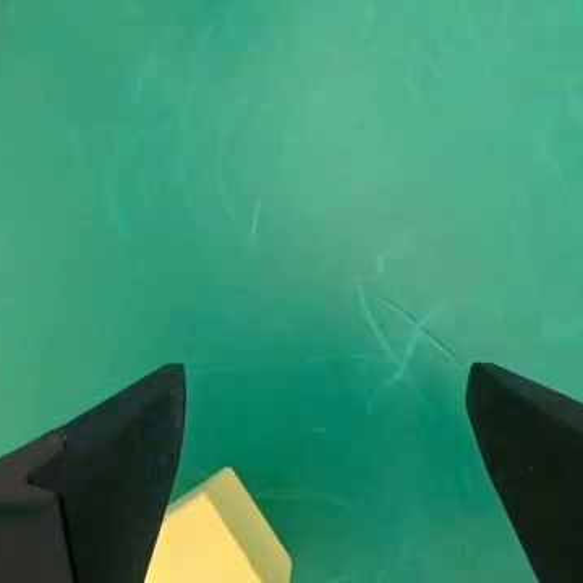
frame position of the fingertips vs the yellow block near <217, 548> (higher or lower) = higher
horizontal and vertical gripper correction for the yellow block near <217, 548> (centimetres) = left 2 / down 3
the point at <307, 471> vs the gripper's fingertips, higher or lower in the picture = lower
